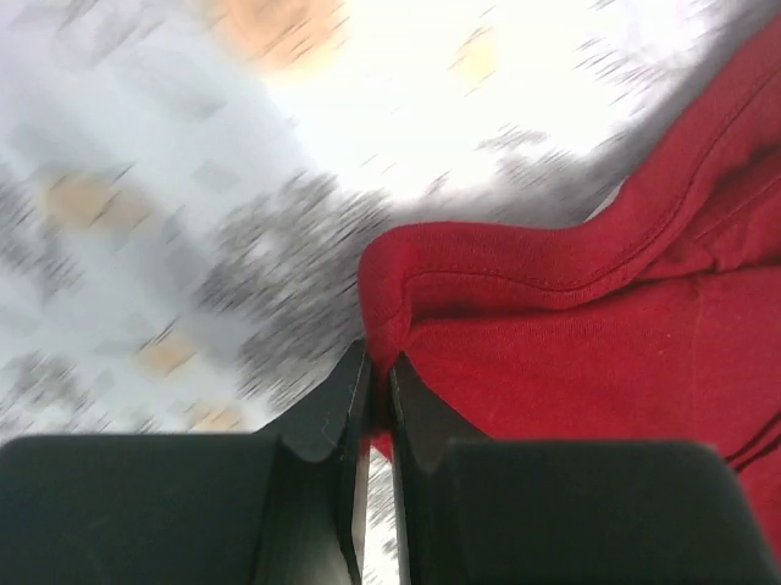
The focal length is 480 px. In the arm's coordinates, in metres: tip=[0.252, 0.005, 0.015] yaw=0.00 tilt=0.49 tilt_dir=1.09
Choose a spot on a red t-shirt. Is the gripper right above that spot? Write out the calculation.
Red t-shirt: at (586, 354)
Spot straight below the gripper: (376, 354)
Gap right in the picture ≈ 0.071 m
Gap up in the picture ≈ -0.007 m
Picture right, in the arm's axes = (cos(yaw), sin(yaw)) = (cos(0.00), sin(0.00)) = (1.000, 0.000)
Picture up, in the arm's axes = (-sin(yaw), cos(yaw)) = (0.000, 1.000)
Move = gap right × picture right + gap up × picture up = 0.071 × (1.000, 0.000) + (-0.007) × (0.000, 1.000) = (0.071, -0.007) m
New position = tip + move = (0.252, 0.005) + (0.071, -0.007) = (0.323, -0.002) m
Distance to move = √(0.071² + (-0.007)²) = 0.071 m
Lined up (within 0.02 m)? 0.071 ≥ 0.02, so no
